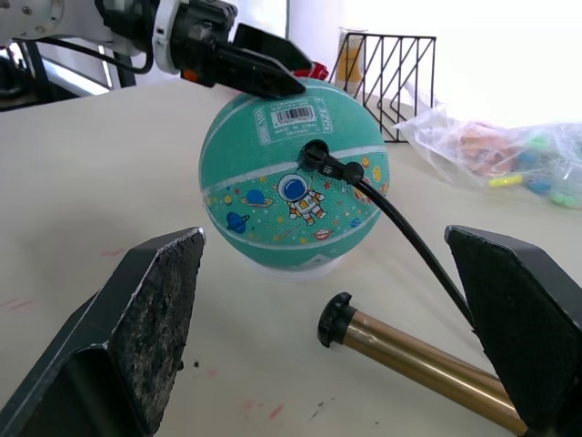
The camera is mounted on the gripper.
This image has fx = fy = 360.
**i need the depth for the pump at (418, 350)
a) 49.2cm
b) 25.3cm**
b

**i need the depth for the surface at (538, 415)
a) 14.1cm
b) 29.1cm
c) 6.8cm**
c

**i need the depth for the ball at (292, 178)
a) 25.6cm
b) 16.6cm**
a

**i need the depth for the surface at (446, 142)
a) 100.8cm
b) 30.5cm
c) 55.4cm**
c

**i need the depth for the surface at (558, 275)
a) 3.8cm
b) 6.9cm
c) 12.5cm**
b

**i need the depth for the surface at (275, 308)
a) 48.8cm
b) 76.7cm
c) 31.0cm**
c

